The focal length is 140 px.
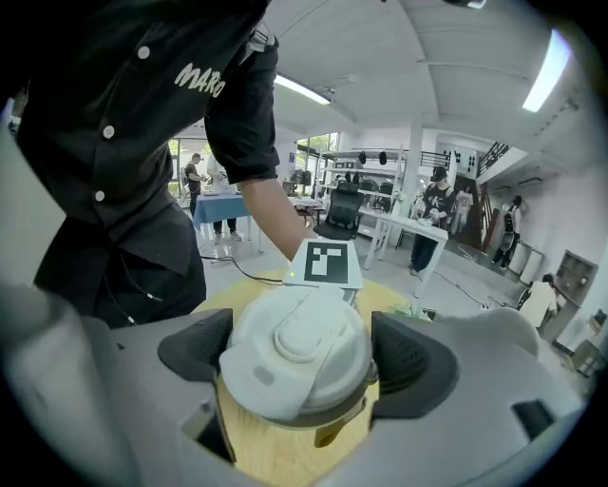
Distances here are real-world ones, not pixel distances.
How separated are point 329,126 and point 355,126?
77.4 centimetres

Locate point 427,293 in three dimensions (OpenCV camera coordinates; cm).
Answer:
(168.4, 69.4, 150.6)

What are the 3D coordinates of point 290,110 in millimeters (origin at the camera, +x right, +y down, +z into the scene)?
(-309, -3251, 2823)

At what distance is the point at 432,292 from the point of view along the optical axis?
151.4 centimetres

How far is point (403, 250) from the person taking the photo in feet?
8.960

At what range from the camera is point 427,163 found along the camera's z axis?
5.058 meters

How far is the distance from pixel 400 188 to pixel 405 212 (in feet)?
1.863

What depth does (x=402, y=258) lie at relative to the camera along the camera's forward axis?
2.406 metres

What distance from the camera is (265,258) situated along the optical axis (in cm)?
214.2

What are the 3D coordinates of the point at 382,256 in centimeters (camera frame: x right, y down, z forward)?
(136.5, 24.9, 226.9)

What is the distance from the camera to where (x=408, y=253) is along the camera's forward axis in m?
2.615

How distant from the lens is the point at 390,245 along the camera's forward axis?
287.2 cm

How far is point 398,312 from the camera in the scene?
0.226 metres

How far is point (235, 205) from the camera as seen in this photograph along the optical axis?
1621 mm
